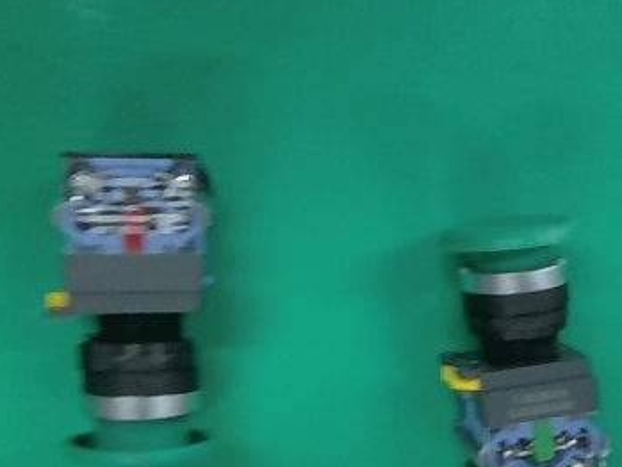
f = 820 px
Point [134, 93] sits 23.4 cm from the camera.
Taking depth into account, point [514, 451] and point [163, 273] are 10.5 cm apart.
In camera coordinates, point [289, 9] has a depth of 23.6 cm.
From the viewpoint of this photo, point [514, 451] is 21.9 cm away.
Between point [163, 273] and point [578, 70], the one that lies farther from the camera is point [578, 70].
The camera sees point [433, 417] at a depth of 24.2 cm.
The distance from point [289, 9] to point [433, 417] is 12.6 cm.
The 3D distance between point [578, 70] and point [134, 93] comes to 12.9 cm.
